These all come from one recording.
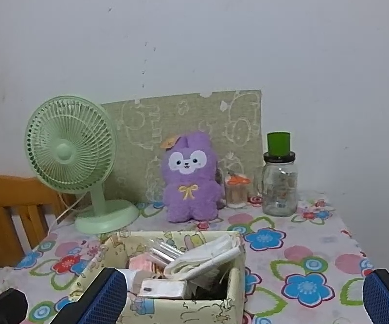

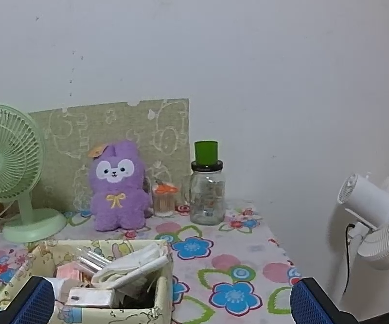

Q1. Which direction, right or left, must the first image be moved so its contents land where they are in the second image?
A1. Left

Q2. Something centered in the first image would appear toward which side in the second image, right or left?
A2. Left

